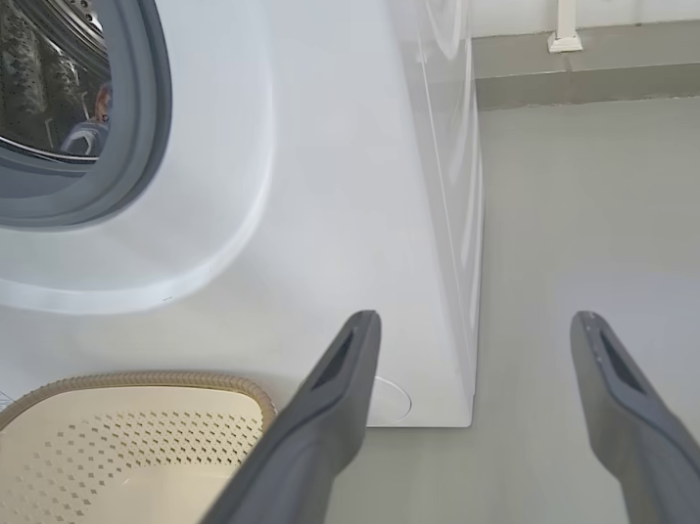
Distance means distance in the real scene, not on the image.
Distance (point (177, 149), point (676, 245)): 23.3 in
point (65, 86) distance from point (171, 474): 17.4 in
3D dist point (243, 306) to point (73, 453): 11.0 in
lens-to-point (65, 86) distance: 23.7 in
